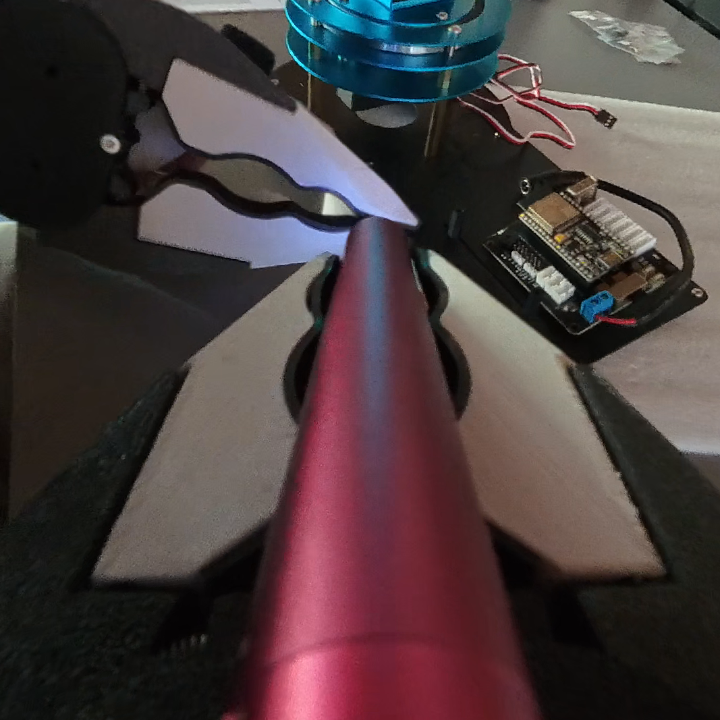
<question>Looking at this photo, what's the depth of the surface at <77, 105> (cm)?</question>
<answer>16.9 centimeters.</answer>
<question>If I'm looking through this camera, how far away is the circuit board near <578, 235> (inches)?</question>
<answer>Estimated at 9.4 inches.</answer>
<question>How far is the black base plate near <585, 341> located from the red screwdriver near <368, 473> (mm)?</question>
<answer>Straight line: 212 millimeters.</answer>
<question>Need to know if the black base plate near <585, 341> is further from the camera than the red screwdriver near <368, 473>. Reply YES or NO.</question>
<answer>YES.</answer>
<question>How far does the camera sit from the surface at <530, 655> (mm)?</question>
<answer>I'd say 54 millimeters.</answer>
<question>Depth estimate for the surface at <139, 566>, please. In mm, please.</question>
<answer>It's roughly 68 millimeters from the lens.</answer>
